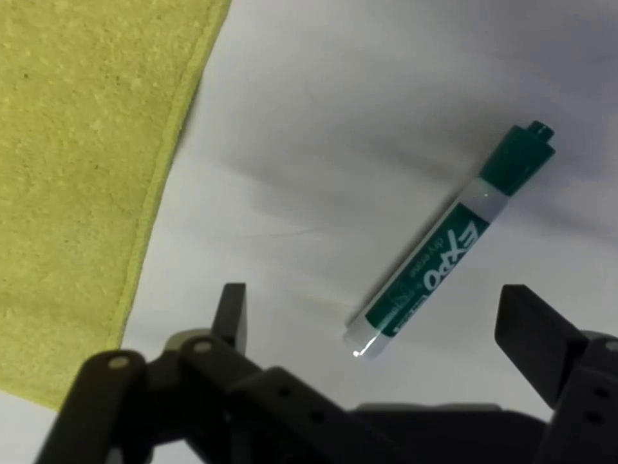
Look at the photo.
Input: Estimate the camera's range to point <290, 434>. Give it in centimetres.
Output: 8 centimetres
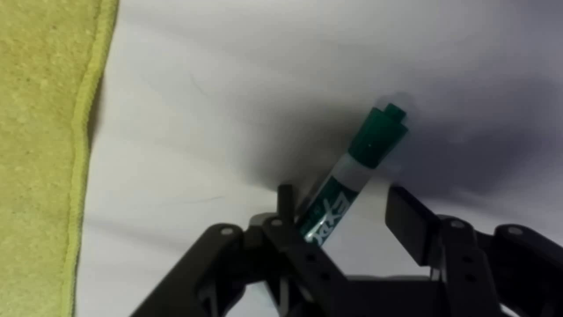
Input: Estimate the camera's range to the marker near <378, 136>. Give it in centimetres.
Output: 14 centimetres
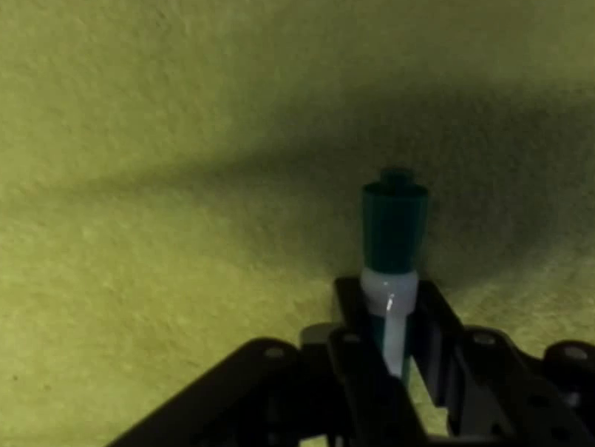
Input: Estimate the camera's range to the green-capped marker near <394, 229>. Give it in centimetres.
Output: 15 centimetres
